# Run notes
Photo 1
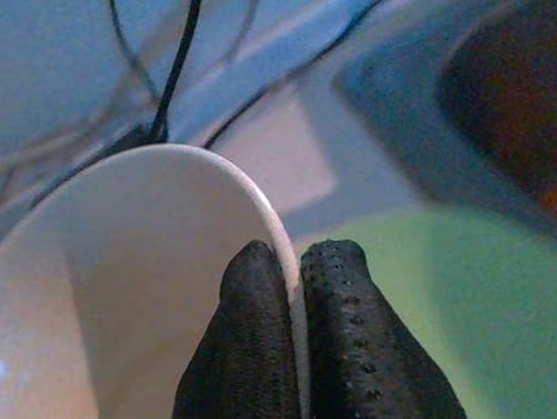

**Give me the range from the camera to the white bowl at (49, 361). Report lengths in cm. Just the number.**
17.1

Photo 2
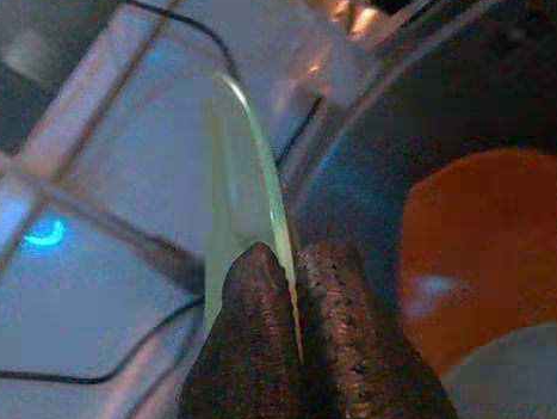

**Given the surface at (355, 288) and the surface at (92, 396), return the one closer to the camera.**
surface at (355, 288)

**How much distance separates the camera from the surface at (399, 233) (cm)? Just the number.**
45.8

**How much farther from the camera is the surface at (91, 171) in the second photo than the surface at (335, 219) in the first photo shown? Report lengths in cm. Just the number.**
22.3

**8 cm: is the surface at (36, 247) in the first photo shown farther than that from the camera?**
yes

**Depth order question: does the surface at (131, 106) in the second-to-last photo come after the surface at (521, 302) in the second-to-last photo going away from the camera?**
yes

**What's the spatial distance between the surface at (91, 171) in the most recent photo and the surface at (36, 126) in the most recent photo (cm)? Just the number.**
6.4

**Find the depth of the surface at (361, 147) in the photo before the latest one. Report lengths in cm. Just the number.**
29.0

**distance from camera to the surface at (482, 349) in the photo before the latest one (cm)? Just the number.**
15.6

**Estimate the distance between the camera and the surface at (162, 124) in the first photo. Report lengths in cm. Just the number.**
40.1

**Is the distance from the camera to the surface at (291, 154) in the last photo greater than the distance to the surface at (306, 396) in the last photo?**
yes

